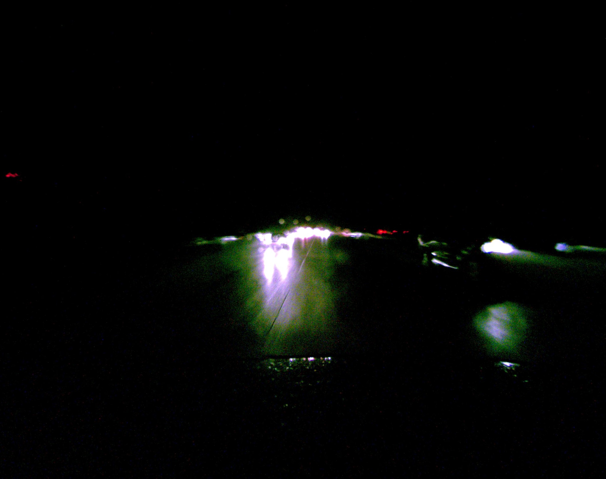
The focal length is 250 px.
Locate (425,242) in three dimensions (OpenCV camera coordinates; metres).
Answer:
(4.78, 0.11, 9.47)

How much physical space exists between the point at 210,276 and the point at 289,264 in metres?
3.91

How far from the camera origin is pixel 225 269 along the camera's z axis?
12.5 m

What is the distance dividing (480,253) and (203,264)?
1300 centimetres

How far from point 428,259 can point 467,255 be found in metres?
1.35

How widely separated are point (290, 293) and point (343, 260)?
1246 cm

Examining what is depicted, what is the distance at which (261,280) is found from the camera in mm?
9029

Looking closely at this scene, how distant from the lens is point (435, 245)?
29.3ft

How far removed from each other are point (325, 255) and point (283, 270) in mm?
6231

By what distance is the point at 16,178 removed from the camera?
58.7ft

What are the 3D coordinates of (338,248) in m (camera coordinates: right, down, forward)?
(3.24, 0.78, 22.90)

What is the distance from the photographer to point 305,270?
419 inches

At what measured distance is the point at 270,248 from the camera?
25.6 metres

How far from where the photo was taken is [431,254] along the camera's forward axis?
8.95 meters

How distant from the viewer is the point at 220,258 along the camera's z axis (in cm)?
1720

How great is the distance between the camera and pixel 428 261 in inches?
359

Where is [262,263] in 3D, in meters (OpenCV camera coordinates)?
(-2.17, 1.27, 13.66)

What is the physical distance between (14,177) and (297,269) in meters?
21.9
